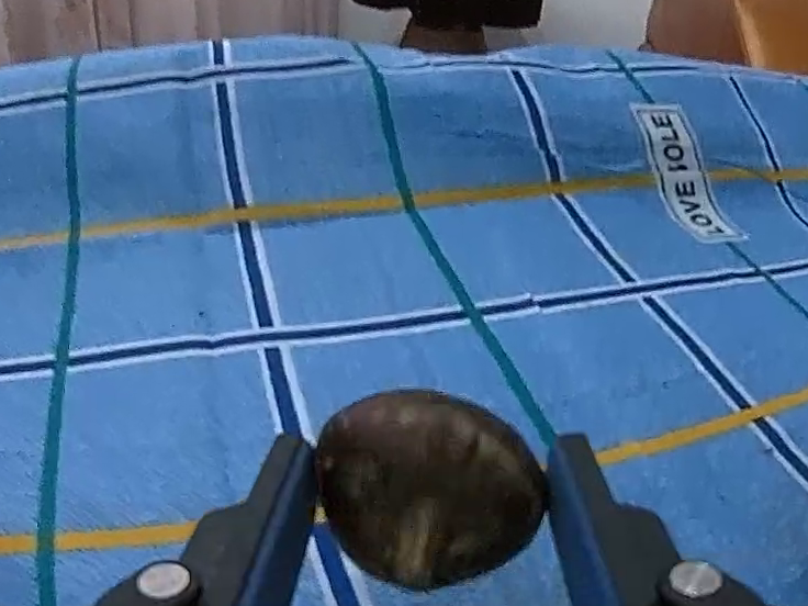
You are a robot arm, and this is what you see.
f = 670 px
Suppose someone pokes the blue checked cloth at (7, 312) so it slides right in the picture; does it go away from the centre or toward the centre of the frame?
(A) toward the centre
(B) away from the centre
A
Panning which way, right or left, would be sensible if you want the blue checked cloth at (7, 312) centred in the shot?
(A) right
(B) left
B
